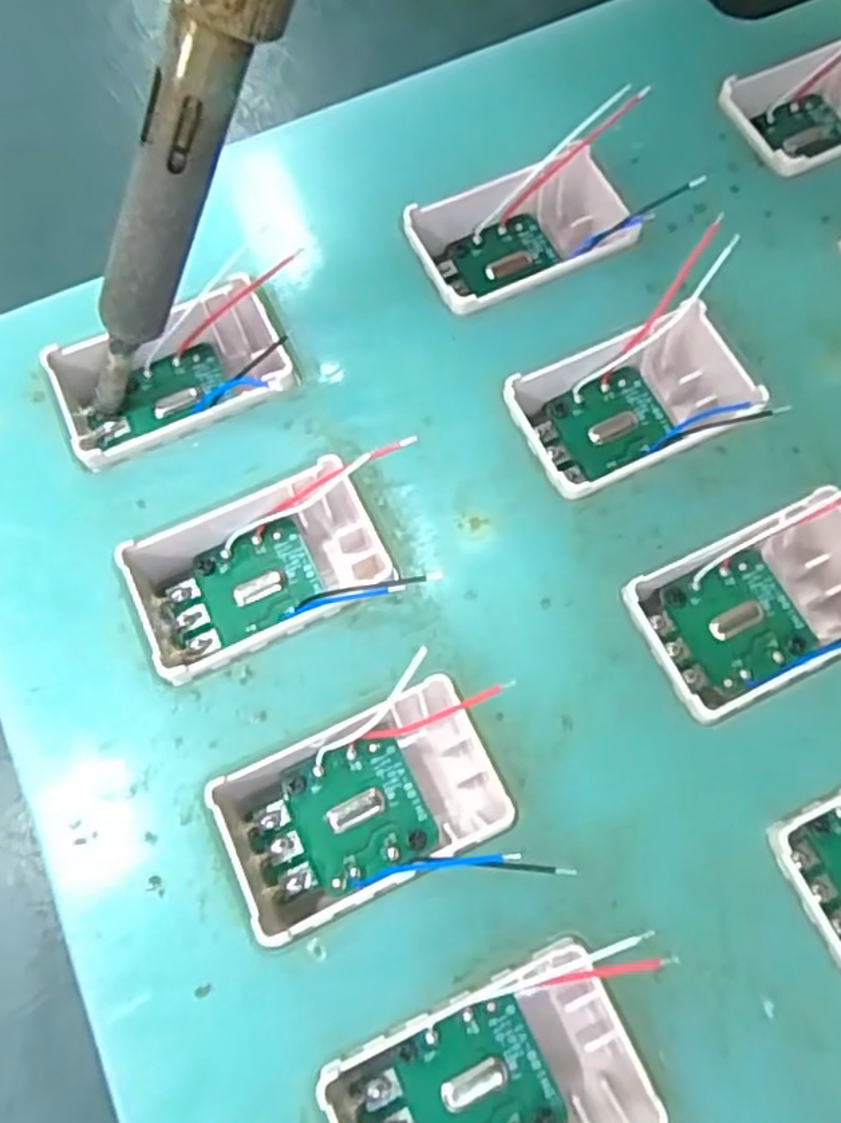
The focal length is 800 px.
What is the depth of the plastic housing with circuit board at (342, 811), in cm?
9.6
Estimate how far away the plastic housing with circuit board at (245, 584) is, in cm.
10.6
